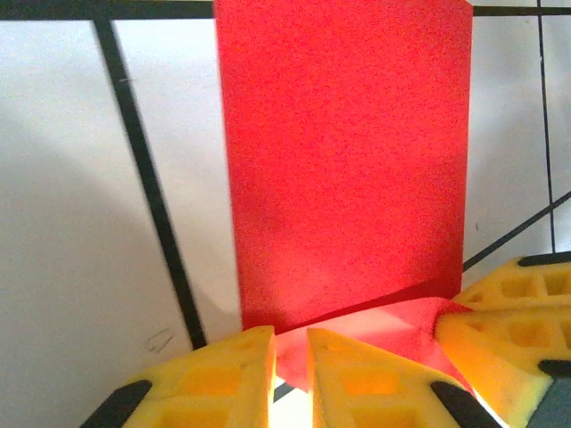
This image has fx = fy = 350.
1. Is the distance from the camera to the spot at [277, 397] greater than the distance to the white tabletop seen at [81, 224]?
yep
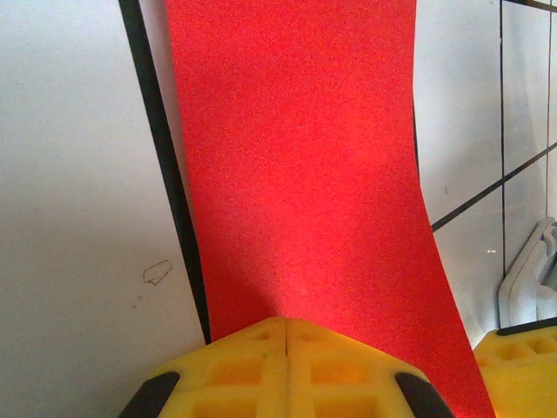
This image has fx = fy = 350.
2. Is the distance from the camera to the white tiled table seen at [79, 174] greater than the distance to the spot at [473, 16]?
nope
